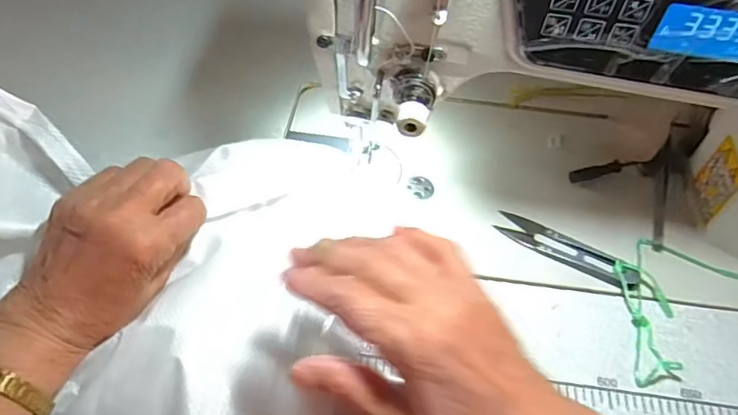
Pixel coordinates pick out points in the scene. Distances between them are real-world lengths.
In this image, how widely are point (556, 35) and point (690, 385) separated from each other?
0.736 feet

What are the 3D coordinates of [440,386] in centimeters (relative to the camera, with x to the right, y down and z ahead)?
(2.8, 7.0, 21.4)

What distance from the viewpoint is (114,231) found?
0.295 metres

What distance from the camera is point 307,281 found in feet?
0.818

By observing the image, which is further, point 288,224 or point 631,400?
point 288,224

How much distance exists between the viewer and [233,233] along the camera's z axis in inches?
14.44

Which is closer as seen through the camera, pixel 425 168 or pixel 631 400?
pixel 631 400

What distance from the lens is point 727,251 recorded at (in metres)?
0.381

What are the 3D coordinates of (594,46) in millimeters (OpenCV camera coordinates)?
(109, -78, 266)

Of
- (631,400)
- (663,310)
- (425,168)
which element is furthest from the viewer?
(425,168)

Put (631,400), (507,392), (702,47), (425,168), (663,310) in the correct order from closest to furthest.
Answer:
(507,392), (702,47), (631,400), (663,310), (425,168)

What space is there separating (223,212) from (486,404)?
231 mm

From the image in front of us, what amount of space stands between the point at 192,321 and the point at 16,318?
8.9cm

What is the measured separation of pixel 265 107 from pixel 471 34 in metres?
0.229

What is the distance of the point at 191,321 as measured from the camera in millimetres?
319

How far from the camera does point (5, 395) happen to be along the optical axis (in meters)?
0.275

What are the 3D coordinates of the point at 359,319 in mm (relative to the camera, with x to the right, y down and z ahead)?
(-4, 46, 226)

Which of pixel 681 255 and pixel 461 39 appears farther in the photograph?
pixel 681 255

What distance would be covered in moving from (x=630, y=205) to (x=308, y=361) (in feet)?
0.958

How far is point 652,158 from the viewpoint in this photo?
16.55 inches

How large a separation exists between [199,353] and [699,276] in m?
0.331

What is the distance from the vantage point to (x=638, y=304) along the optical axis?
0.357 m

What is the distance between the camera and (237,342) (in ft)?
1.070
